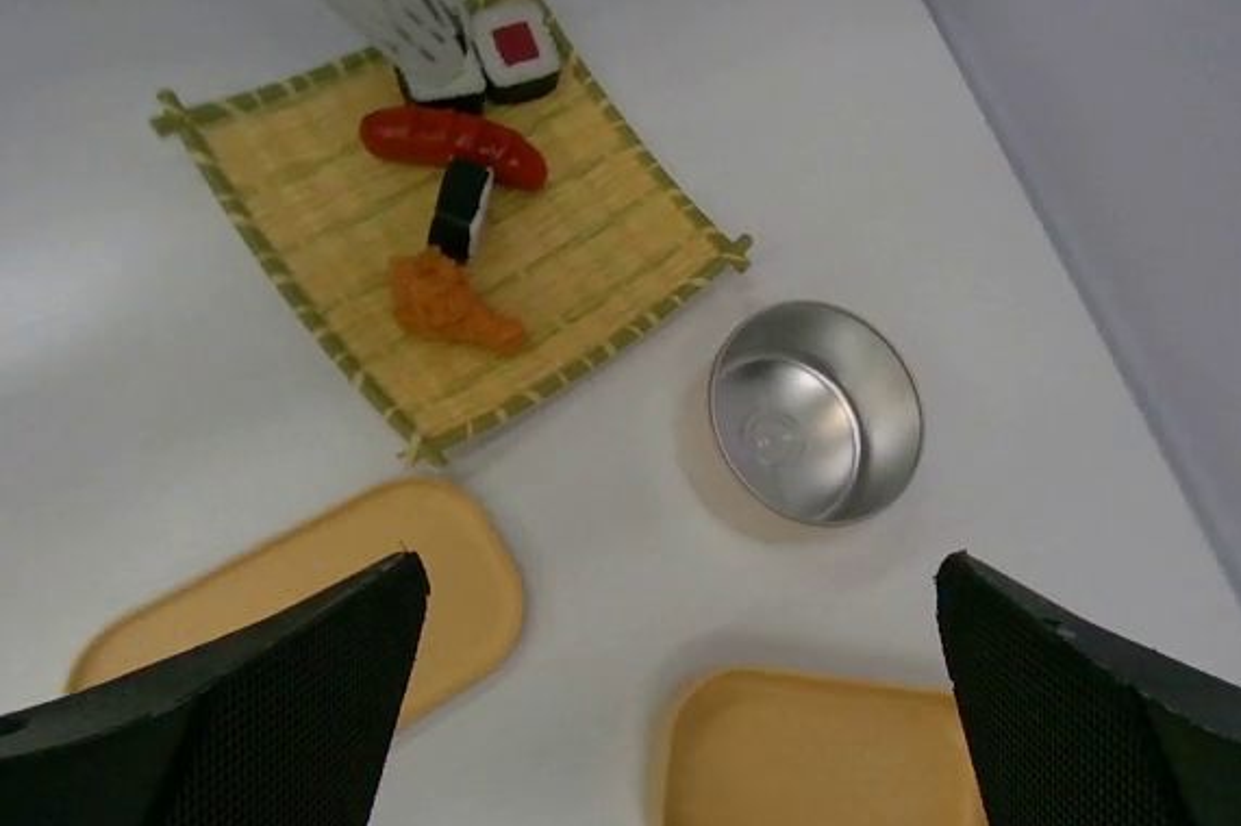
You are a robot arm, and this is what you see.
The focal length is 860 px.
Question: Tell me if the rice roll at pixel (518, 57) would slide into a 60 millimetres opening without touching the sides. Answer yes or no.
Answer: yes

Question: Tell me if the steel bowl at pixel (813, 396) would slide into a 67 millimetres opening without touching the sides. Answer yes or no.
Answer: no

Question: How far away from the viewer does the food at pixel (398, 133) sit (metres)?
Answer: The camera is 0.424 metres from the food at pixel (398, 133).

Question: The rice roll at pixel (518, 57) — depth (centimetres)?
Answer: The rice roll at pixel (518, 57) sits about 45.0 centimetres away.

